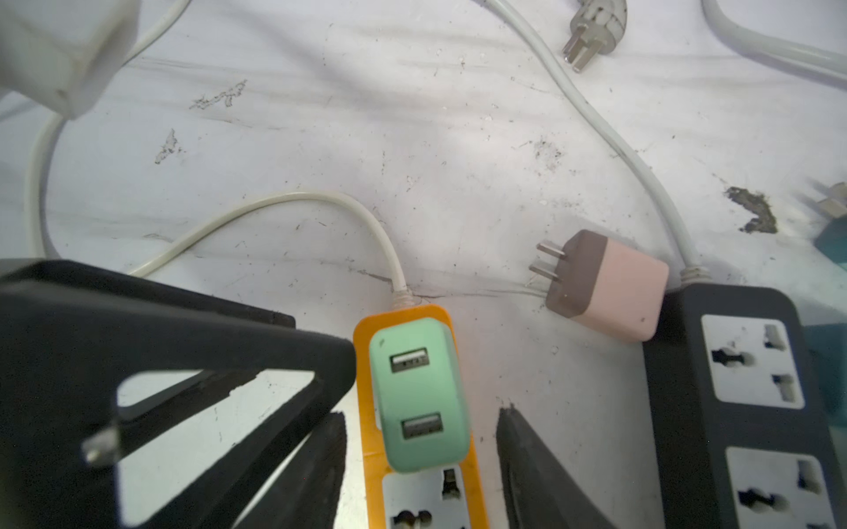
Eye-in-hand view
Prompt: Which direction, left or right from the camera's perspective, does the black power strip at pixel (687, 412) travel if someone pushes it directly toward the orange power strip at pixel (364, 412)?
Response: left

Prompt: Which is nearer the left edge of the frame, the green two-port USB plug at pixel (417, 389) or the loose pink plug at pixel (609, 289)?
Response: the green two-port USB plug

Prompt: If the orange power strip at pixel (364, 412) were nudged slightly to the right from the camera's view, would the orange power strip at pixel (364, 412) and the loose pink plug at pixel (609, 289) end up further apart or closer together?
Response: closer together

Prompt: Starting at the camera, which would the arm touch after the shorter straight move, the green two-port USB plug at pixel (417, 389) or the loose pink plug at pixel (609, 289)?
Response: the green two-port USB plug

